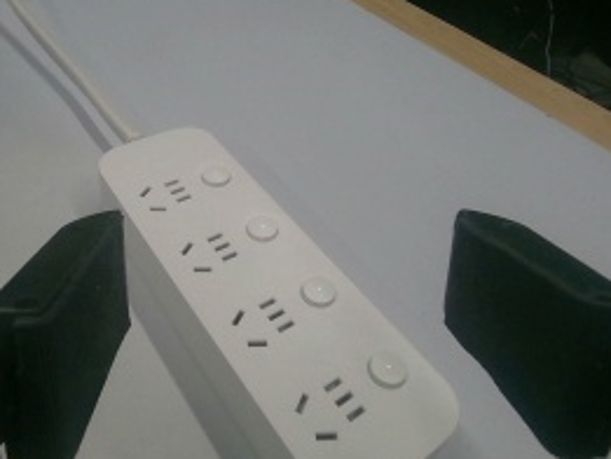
Does the spot at pixel (448, 230) fall at a range of less than 6.6 inches from the camera? -> Nope
Can the camera see the strip right now? -> Yep
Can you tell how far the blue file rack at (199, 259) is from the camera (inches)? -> I can't answer that: there isn't a blue file rack in the photo.
Tell me if the spot at pixel (45, 90) is nearer to the camera than 29 inches. -> Yep
